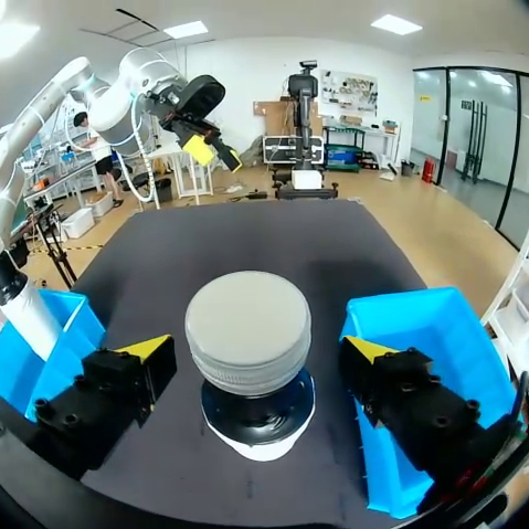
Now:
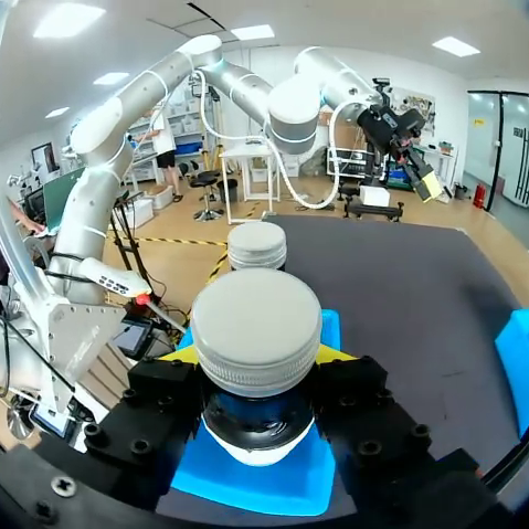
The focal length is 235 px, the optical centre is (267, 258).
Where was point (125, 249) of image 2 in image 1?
[57, 259]
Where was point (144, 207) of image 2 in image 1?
[84, 216]
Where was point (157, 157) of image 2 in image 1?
[96, 164]
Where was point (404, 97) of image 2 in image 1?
[344, 80]
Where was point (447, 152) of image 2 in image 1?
[391, 131]
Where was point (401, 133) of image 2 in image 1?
[180, 105]
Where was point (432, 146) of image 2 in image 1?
[375, 125]
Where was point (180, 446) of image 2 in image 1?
on the gripper
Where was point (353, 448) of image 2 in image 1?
on the gripper
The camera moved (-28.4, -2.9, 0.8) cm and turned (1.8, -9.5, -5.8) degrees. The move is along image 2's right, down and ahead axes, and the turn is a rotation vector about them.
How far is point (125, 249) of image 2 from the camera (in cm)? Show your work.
Match in image 1: (57, 259)
Lens distortion: too large to triangulate
Estimated depth ≈ 121.1 cm
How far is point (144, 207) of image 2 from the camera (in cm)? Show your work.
Match in image 1: (84, 216)
Lens distortion: too large to triangulate
Estimated depth ≈ 246.7 cm
